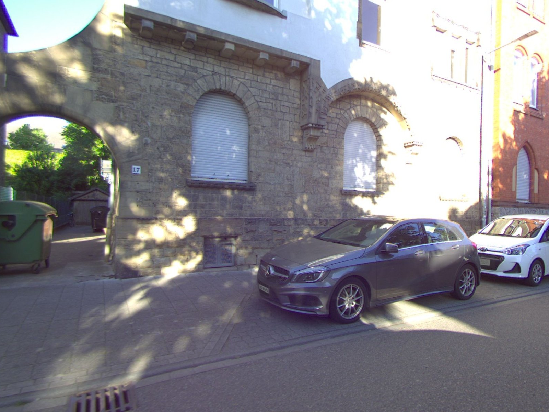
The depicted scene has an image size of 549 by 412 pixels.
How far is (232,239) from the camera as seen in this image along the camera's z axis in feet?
26.0

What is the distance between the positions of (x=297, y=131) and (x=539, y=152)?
1192 centimetres

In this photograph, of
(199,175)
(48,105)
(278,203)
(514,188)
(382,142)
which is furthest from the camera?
(514,188)

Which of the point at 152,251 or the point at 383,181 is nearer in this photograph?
the point at 152,251

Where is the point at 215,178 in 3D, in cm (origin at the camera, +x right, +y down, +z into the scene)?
(-135, -62, 793)

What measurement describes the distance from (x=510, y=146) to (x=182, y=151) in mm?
12541

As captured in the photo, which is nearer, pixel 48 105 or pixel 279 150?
pixel 48 105

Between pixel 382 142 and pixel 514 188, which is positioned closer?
pixel 382 142

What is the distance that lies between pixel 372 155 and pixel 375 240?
18.4 feet

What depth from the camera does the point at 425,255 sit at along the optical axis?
17.5ft

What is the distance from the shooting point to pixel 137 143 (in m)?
6.98

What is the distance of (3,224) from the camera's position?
682 cm

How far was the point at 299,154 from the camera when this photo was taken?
8647 mm

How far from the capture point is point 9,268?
24.8 feet

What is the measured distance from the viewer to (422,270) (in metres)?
5.31

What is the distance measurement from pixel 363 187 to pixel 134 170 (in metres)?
6.22

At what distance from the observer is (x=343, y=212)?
30.7 feet

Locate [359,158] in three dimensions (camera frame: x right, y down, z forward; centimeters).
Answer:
(252, -135, 986)

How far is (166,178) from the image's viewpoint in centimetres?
724

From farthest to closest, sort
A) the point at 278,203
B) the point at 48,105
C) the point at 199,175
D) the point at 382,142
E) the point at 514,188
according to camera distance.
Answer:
the point at 514,188 → the point at 382,142 → the point at 278,203 → the point at 199,175 → the point at 48,105

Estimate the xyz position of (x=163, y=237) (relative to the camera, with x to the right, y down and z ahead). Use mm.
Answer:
(-2295, 633, 7138)

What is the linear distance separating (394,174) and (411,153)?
2.91 feet

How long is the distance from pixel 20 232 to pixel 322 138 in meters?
6.96
